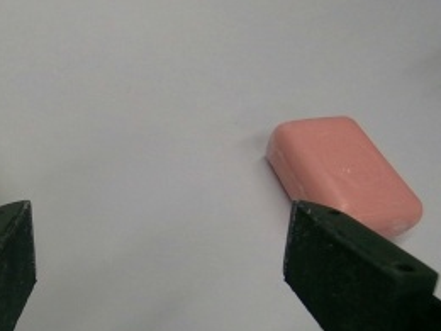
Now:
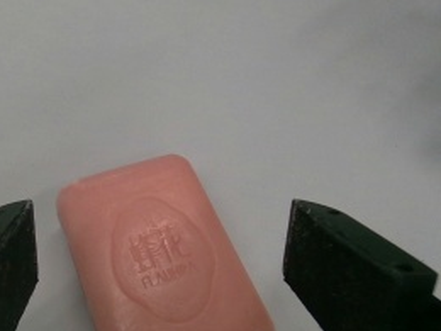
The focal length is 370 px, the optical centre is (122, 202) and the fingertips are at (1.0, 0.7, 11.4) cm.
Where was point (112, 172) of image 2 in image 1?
[311, 120]
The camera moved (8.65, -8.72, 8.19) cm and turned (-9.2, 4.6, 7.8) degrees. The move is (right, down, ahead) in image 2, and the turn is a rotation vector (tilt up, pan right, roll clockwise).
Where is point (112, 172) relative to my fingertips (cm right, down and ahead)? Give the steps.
Match in image 1: (311, 120)
Lens distortion: small
Without the rotation = (311, 120) rotated by (9.2, -4.6, -7.8) degrees = (267, 35)
Disparity in x = 267 - 112 = 155 px
Pixels from centre = 267 - 122 = 145 px
Depth = (focal length * move right - pixels from centre * move ahead) / disparity = (370 * 8.65 - 145 * 8.19) / 155 = (3200.5 - 1187.55) / 155 = 2012.95 / 155 = 13.0 cm
Right of the camera = (x - centre x) * depth / focal length = (112 - 122) * 13.0 / 370 = -0.4 cm
Down from the camera = (y - centre y) * depth / focal length = (172 - 202) * 13.0 / 370 = -1.1 cm
Offset = (right, down, depth) - fingertips = (-0.4, -1.1, 13.0) - (1.0, 0.7, 11.4) = (-1.4, -1.8, 1.6) cm
Would closing now pinch that exact spot? no
